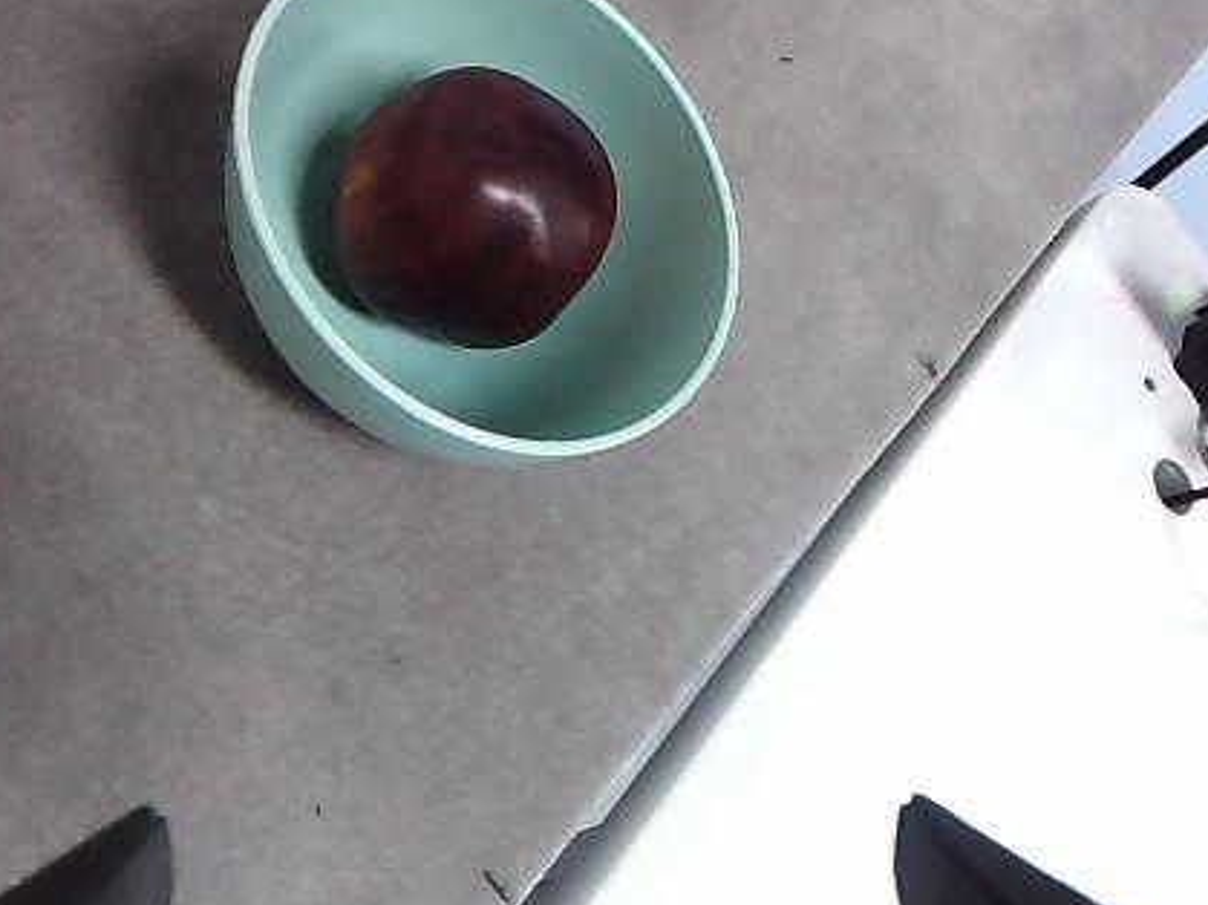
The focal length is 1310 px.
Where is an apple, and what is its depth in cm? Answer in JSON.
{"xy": [474, 191], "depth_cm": 27.5}
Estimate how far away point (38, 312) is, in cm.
27.9
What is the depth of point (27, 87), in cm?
29.1
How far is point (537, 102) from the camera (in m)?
0.286
